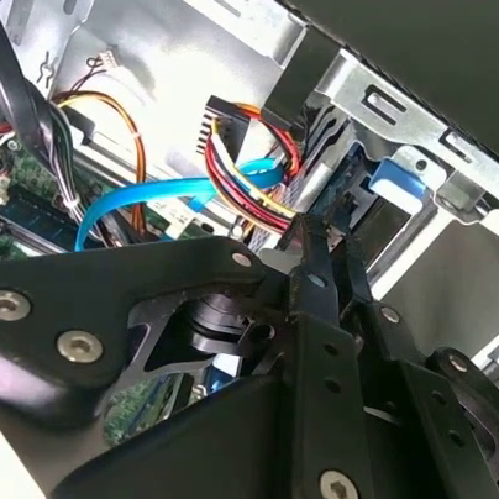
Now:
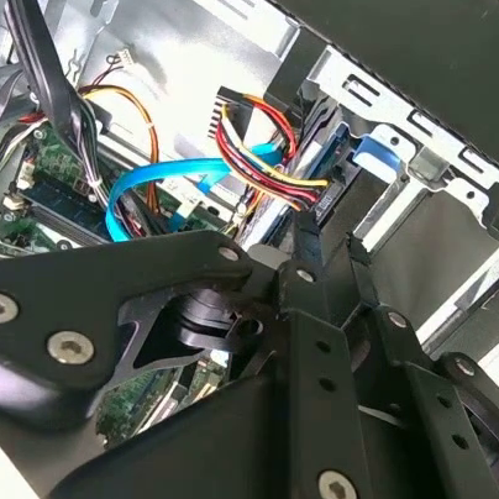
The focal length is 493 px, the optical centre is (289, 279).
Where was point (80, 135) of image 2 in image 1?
[53, 149]
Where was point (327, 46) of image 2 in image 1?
[341, 49]
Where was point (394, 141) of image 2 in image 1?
[420, 165]
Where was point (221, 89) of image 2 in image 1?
[212, 99]
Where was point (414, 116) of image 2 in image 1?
[448, 137]
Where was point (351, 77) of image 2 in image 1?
[370, 88]
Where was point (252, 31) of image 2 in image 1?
[246, 31]
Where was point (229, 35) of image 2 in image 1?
[220, 35]
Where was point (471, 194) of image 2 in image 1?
out of view
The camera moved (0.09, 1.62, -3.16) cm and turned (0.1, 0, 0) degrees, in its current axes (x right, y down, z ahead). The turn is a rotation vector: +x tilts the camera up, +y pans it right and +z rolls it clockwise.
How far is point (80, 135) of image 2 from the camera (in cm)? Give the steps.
In image 1: (53, 149)
Lens distortion: small
With the camera's turn undone = (53, 149) rotated by (-0.1, 0, 0) degrees = (53, 150)
Disparity in x = 53 - 80 = -27 px
Pixels from centre = 53 - 289 = -236 px
Depth = (focal length * move right - pixels from centre * move ahead) / disparity = (493 * 0.09 - (-236) * (-3.16)) / (-27) = (44.37 - 745.76) / (-27) = -701.39 / (-27) = 26.0 cm
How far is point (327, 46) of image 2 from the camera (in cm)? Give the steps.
In image 1: (341, 49)
Lens distortion: small
With the camera's turn undone = (341, 49) rotated by (-0.1, 0, 0) degrees = (341, 50)
Disparity in x = 341 - 327 = 14 px
Pixels from centre = 341 - 289 = 52 px
Depth = (focal length * move right - pixels from centre * move ahead) / disparity = (493 * 0.09 - 52 * (-3.16)) / 14 = (44.37 - (-164.32)) / 14 = 208.69 / 14 = 14.9 cm
